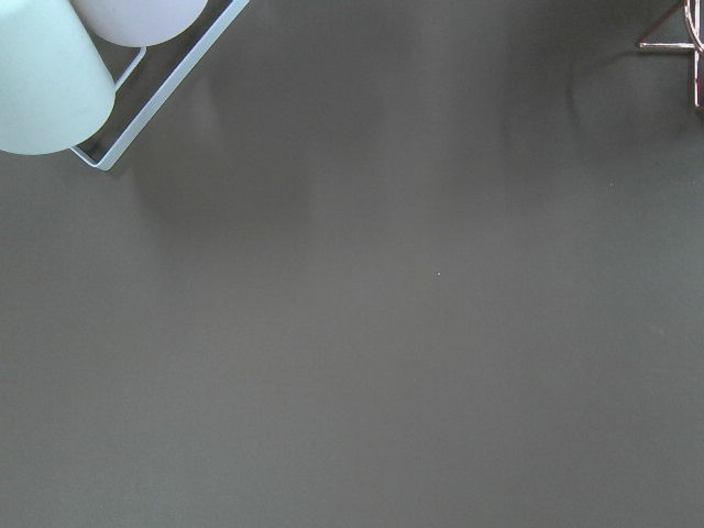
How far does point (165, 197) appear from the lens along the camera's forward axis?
1.164 feet

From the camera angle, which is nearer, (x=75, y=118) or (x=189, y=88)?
(x=75, y=118)

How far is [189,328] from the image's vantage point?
353 millimetres

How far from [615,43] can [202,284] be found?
1.070 ft

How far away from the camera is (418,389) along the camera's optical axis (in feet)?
1.14

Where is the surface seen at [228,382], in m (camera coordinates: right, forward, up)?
(-0.085, 0.352, -0.079)

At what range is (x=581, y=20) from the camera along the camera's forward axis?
34.7 centimetres

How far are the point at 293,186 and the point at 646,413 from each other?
0.28m

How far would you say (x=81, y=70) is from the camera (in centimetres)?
25.0

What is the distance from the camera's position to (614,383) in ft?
1.13

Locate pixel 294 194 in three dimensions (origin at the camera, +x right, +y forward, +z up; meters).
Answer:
(-0.040, 0.352, 0.050)

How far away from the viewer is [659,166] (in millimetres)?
347

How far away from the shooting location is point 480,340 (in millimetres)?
347

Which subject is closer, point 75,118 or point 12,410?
point 75,118

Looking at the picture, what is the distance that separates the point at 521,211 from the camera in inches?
13.66

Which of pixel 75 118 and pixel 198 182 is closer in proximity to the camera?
pixel 75 118

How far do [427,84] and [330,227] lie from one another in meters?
0.12

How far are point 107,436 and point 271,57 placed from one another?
28.6cm

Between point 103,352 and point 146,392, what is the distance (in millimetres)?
41

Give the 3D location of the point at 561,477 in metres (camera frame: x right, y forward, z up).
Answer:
(0.141, 0.344, -0.142)

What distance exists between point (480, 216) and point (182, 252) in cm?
20.6
